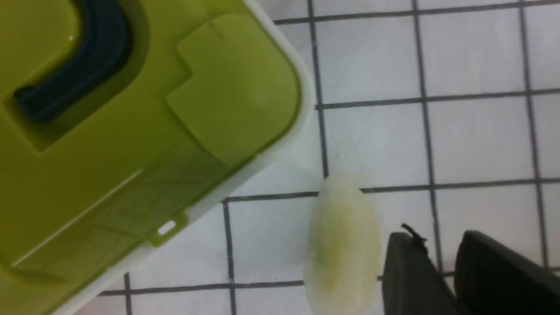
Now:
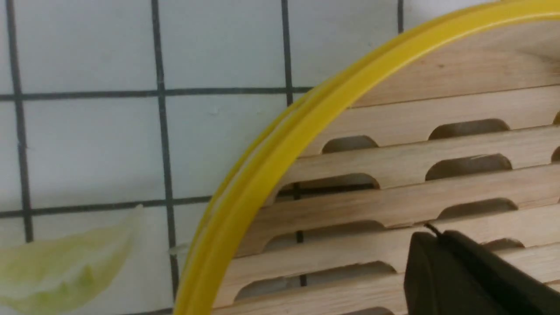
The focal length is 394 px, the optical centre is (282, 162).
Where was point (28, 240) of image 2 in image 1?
hidden
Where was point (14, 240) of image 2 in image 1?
hidden
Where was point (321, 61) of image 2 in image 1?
out of view
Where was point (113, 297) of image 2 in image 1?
out of view
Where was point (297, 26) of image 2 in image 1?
out of view
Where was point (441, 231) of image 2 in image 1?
on the gripper
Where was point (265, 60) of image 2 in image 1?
out of view
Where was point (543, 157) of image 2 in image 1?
out of view
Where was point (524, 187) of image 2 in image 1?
out of view
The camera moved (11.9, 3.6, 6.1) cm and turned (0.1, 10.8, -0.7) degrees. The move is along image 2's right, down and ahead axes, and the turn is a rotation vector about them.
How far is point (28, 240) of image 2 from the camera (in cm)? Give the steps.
Match in image 1: hidden, so can't triangulate
Depth by eye ~ 13.7 cm
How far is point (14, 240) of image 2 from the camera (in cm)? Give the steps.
Match in image 1: hidden, so can't triangulate
Depth by eye ~ 13.6 cm
